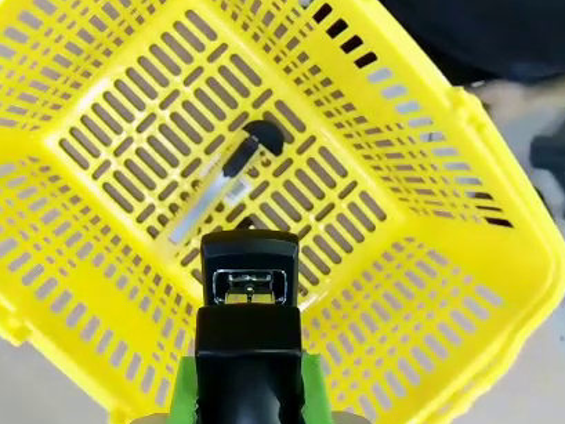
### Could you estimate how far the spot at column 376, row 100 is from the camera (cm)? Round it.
Around 31 centimetres

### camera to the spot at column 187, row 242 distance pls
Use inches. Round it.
Around 17 inches

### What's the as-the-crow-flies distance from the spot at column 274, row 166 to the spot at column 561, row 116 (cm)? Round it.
Around 131 centimetres

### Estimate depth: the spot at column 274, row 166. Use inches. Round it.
Around 17 inches

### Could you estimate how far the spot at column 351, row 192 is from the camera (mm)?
Around 436 millimetres

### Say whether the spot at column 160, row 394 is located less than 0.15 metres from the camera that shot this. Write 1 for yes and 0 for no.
0

